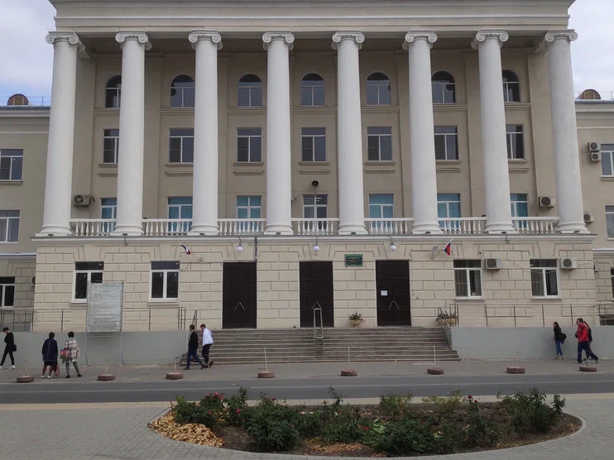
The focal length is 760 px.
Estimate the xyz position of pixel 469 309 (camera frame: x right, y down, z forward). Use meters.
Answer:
(7.39, 3.60, 34.75)

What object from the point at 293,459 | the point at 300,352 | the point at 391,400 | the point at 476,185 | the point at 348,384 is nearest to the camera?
the point at 293,459

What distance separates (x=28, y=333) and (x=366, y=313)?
14.6 meters

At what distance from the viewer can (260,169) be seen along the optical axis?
39466 mm

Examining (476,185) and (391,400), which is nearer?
(391,400)

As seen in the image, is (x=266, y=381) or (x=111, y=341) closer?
(x=266, y=381)

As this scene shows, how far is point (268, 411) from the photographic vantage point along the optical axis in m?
12.2

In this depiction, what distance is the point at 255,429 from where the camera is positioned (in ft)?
38.9

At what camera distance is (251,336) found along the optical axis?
33.0 meters

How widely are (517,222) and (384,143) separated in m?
7.90

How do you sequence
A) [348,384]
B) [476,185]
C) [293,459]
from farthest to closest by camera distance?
[476,185], [348,384], [293,459]

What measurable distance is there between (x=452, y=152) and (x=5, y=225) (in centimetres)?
2488

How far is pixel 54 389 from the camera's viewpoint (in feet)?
76.4

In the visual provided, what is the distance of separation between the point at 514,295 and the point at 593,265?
15.3 feet

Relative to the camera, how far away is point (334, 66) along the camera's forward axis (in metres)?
40.0

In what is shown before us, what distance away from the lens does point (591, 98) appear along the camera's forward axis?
46088 millimetres

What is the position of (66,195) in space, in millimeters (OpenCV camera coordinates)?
(-11285, -1632, 35744)

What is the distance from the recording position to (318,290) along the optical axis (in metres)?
34.8

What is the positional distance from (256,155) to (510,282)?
47.1 feet

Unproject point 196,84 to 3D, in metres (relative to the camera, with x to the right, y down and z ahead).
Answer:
(-5.30, -6.98, 36.22)

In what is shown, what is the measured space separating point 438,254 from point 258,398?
17.8m

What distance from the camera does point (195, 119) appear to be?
35.9m

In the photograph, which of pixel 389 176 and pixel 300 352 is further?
pixel 389 176
